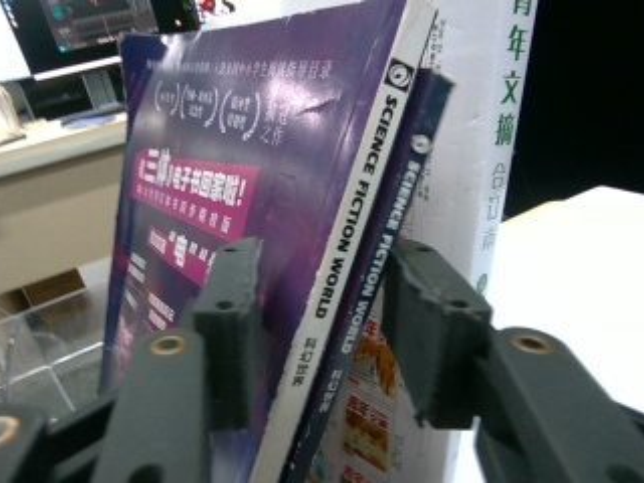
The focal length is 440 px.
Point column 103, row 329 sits 26.5 centimeters from the camera.
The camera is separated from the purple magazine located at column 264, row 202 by 9.9 centimeters.
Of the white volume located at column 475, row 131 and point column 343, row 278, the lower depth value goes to point column 343, row 278.
